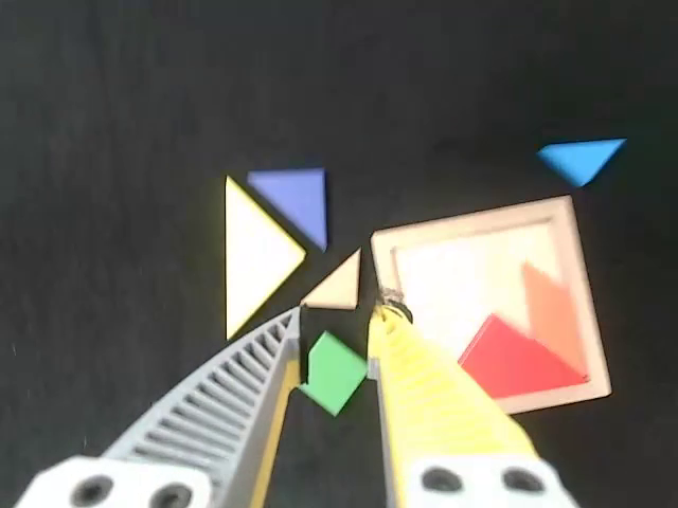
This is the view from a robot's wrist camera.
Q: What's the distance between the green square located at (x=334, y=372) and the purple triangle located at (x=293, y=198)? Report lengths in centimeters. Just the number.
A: 10.8
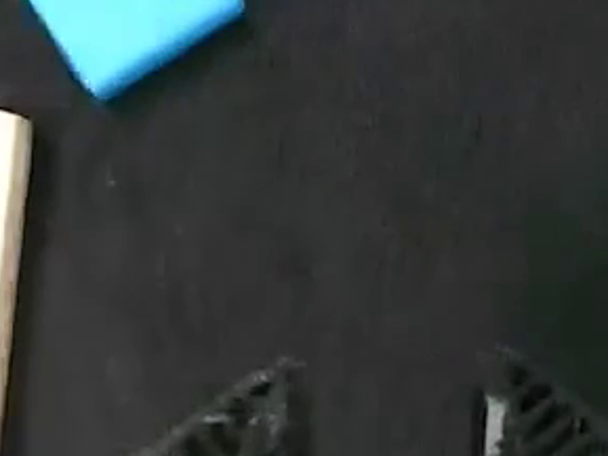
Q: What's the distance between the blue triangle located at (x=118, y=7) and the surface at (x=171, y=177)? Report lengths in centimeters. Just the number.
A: 3.4
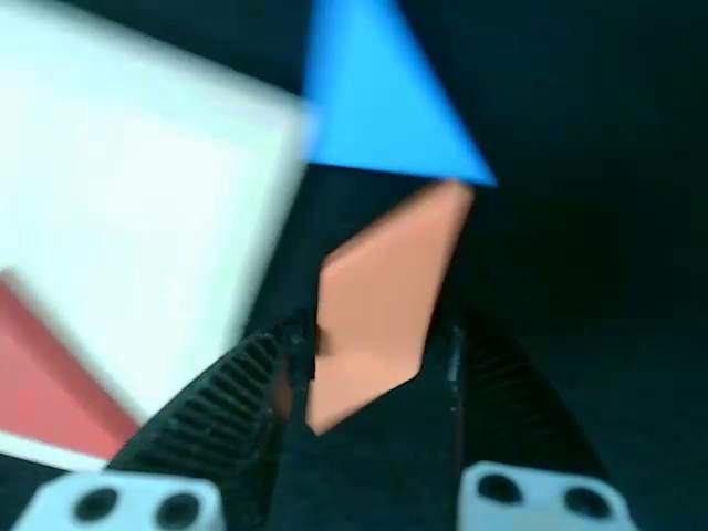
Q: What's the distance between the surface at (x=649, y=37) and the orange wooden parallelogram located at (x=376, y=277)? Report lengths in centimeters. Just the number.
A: 6.9
